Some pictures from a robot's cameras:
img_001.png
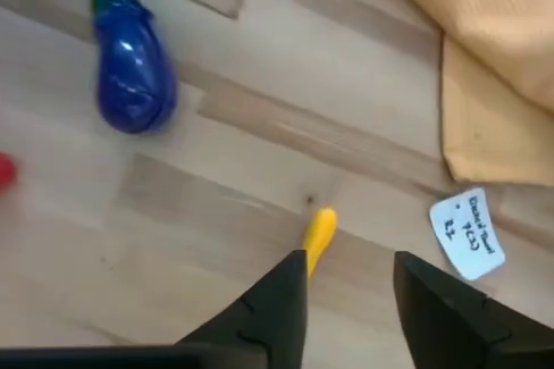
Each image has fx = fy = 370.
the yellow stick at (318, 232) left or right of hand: left
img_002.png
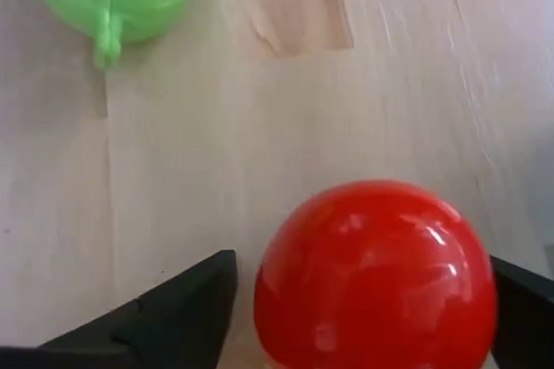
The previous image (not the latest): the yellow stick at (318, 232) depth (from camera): 19.2 cm
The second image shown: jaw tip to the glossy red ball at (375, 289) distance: 4.3 cm
